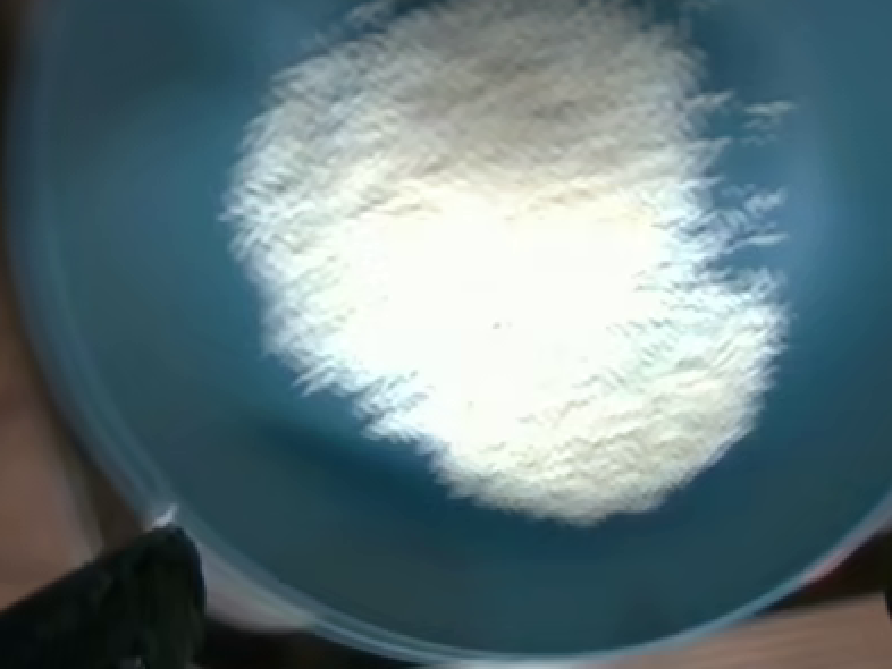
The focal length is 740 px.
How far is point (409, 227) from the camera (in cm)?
18.2
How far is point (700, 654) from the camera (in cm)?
23.9
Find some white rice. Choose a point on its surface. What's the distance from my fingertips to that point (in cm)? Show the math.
Where the fingertips would meet: pixel (530, 564), depth ≈ 9.5 cm
White rice: pixel (484, 236), depth ≈ 18.4 cm
Forward = object depth − fingertip depth = 18.4 − 9.5 = 8.9 cm
Right of the fingertips ≈ -1.2 cm
Down from the fingertips ≈ -5.0 cm
Straight-line distance = √(forward² + right² + down²) = √(8.9² + (-1.2)² + (-5.0)²) = 10.3 cm
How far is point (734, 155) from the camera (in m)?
0.19
